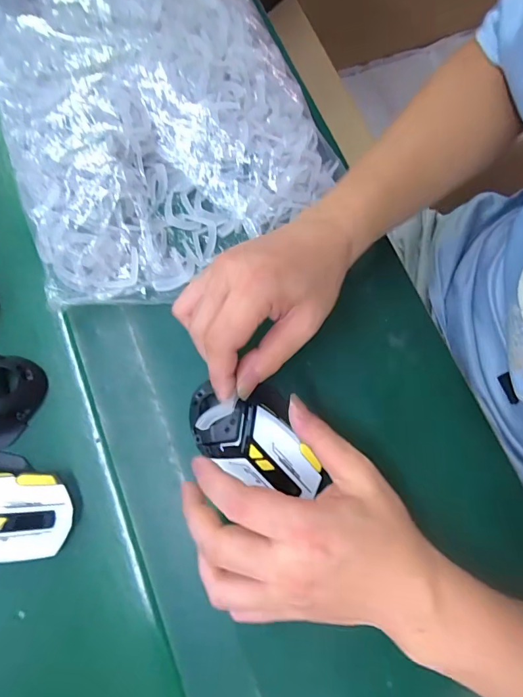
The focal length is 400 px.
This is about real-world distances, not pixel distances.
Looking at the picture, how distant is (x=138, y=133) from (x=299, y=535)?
359mm

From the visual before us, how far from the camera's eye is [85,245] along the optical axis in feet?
1.13

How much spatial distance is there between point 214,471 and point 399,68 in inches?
33.60

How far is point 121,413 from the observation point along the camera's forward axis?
335mm

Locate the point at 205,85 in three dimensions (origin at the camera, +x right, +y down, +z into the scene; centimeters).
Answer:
(-5.2, -24.8, 35.7)

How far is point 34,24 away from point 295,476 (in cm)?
48.5

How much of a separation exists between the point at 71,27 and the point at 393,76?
64.2 centimetres

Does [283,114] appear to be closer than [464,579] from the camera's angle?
No

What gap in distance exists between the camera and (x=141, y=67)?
0.35 m

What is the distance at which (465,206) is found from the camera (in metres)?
0.45

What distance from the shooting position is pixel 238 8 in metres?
0.37

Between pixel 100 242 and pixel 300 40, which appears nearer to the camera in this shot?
pixel 100 242

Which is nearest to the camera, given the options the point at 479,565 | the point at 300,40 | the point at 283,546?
the point at 283,546

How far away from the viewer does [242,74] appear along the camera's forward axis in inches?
14.30

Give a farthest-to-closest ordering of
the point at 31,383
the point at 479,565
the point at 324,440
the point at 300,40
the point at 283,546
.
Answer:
the point at 300,40
the point at 31,383
the point at 479,565
the point at 324,440
the point at 283,546

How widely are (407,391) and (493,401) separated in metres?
0.08

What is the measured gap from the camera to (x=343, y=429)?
0.34 m

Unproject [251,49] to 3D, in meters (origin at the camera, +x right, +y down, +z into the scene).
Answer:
(-0.009, -0.289, 0.366)

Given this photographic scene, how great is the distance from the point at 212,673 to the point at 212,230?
0.35m

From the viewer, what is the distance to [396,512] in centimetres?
25.5

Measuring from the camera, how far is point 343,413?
34.4cm

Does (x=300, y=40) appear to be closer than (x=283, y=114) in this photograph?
No

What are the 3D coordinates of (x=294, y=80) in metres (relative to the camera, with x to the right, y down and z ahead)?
(0.031, -0.258, 0.366)
